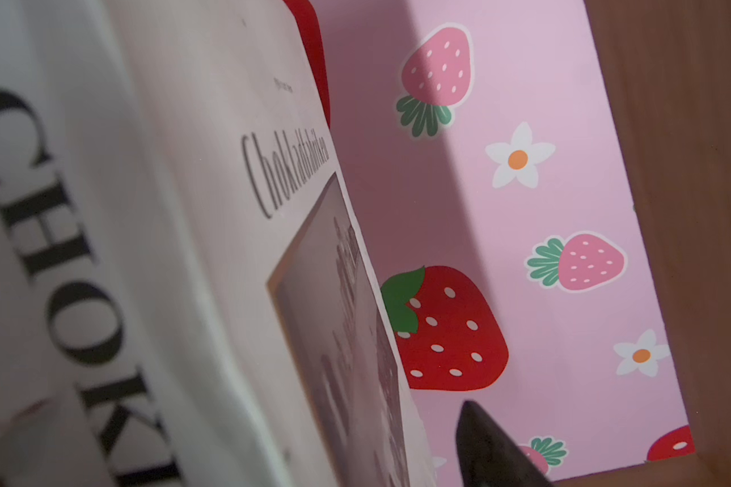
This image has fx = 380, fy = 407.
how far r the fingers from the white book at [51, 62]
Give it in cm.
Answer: 8.8 cm
